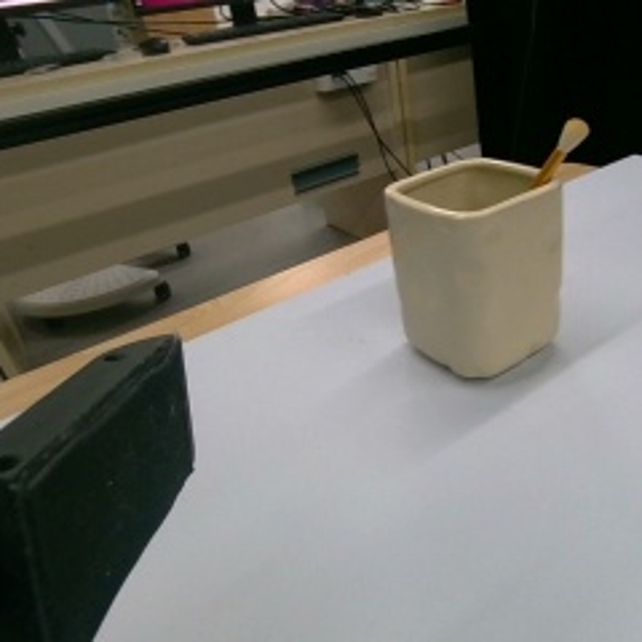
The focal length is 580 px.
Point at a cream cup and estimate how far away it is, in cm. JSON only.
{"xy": [477, 266], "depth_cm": 29.8}
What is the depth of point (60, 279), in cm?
134.5
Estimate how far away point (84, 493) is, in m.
0.065
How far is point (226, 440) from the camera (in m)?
0.328
